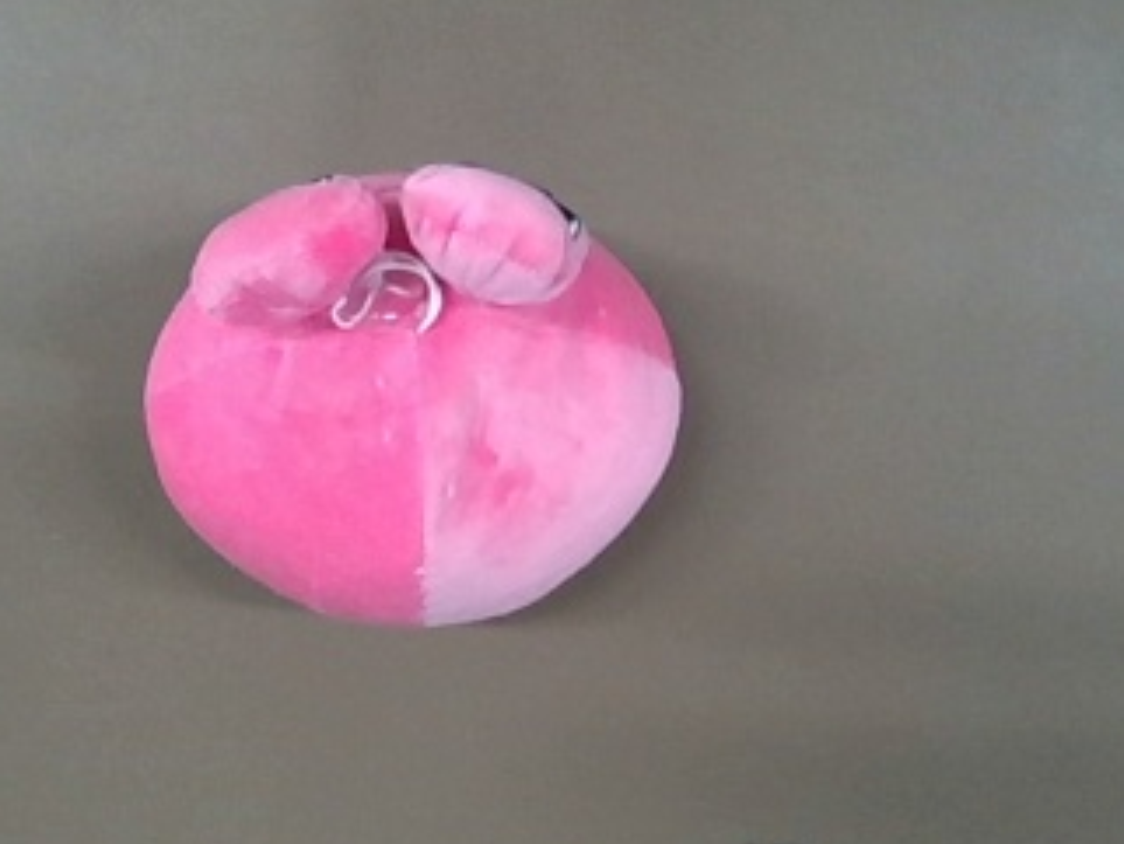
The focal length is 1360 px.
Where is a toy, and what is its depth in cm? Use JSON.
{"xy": [411, 400], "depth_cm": 41.7}
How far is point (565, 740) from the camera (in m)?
0.569
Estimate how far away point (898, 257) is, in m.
0.548
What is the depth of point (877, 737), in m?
0.567
